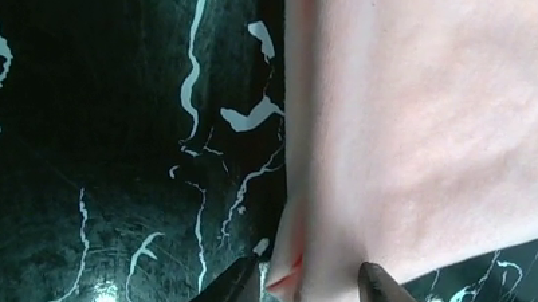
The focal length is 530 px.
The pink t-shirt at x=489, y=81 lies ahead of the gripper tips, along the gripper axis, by 0.046 m.
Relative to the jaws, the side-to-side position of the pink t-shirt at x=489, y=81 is 0.053 m right.
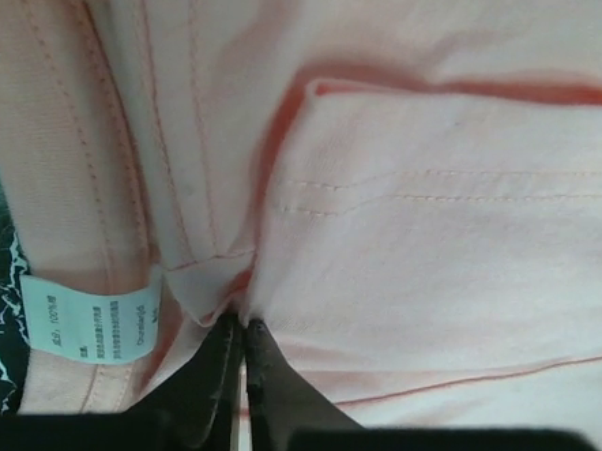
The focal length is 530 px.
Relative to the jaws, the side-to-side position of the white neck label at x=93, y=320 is 0.036 m left.
